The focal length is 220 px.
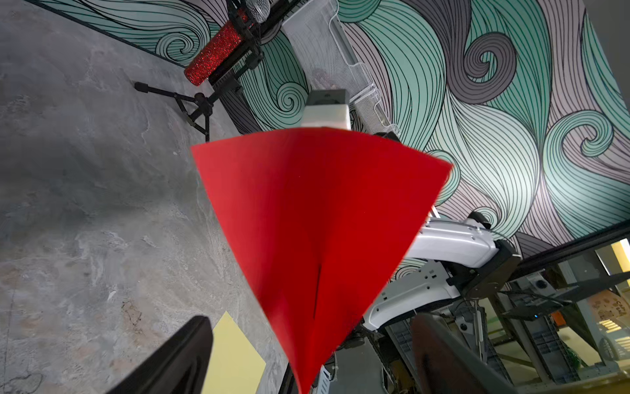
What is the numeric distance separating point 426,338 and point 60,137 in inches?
17.55

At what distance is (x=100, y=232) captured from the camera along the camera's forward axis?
27.8cm

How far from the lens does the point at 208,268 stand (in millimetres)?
391

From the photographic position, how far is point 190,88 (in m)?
0.620

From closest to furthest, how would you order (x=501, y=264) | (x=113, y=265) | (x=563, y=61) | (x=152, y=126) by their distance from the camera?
1. (x=113, y=265)
2. (x=501, y=264)
3. (x=152, y=126)
4. (x=563, y=61)

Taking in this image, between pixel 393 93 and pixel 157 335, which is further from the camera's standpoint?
pixel 393 93

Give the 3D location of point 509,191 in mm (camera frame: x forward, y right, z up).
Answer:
(685, 617, 28)

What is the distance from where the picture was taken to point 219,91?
0.488 m

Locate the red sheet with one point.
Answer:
(317, 218)

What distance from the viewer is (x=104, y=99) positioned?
372 millimetres

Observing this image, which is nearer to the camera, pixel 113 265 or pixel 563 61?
pixel 113 265

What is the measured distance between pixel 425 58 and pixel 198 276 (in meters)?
0.784

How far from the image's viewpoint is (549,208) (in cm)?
67.3

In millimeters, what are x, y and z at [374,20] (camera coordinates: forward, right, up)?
(651, 188, 498)

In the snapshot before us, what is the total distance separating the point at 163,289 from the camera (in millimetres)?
311

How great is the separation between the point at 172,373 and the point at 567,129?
97.7 cm

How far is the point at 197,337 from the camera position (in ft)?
0.252

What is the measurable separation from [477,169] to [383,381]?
75.2 cm
